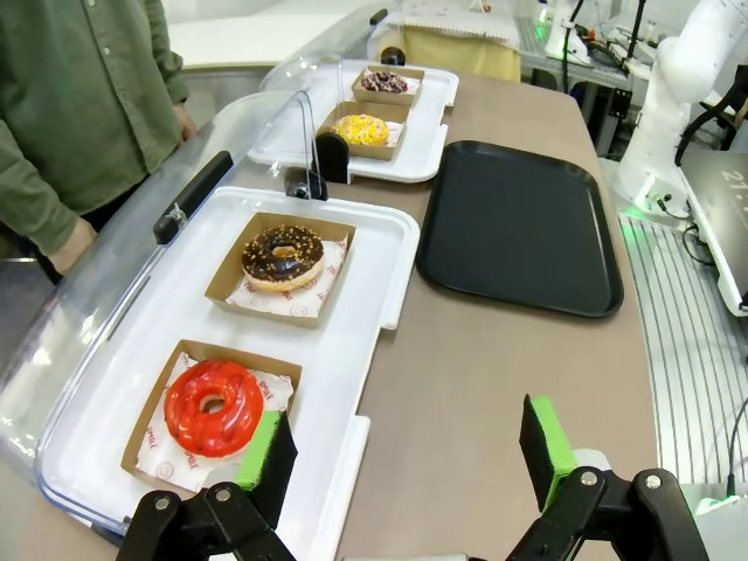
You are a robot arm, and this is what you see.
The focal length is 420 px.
> Quick one: in the image, is the red-iced donut at (219,433) right of the black tray at (516,227) or left of it?
a: right b: left
b
> Assuming the chocolate-iced donut at (284,257) stays put, should the red-iced donut at (219,433) be carried down or up in the picture to reach it?
a: down b: up
b
> how far and which way, in camera directions (left/right, up/down, forward/back), is the chocolate-iced donut at (284,257) from the black tray at (516,227)?
a: left by 11.4 in, down by 2.0 in, back by 4.0 in b: right by 11.4 in, up by 2.0 in, back by 4.0 in c: left by 11.4 in, up by 2.0 in, back by 4.0 in d: right by 11.4 in, down by 2.0 in, back by 4.0 in
a
> Is the chocolate-iced donut at (284,257) small enough across to fit between gripper fingers set to 3 in?
a: No b: Yes
a
> Seen from the camera, does the black tray at (516,227) have to move closer or farther to get over to the red-iced donut at (219,433)?
a: farther b: closer
b
